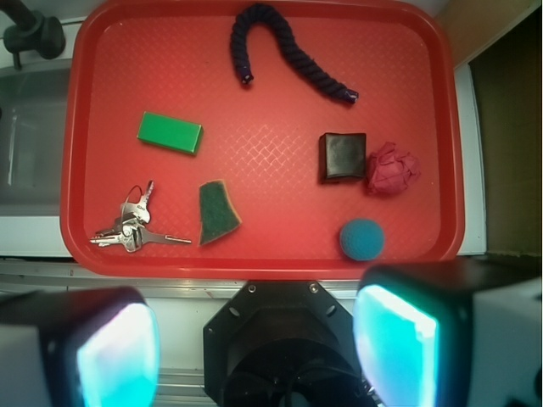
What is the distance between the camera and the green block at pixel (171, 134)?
Its depth is about 12 in.
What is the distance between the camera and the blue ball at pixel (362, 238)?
Its depth is about 11 in.
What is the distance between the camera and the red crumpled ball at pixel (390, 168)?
Its depth is about 11 in.
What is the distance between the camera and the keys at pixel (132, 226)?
Its depth is about 11 in.
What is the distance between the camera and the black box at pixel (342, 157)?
Its depth is about 11 in.
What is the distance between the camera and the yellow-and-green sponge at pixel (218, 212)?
Its depth is about 11 in.
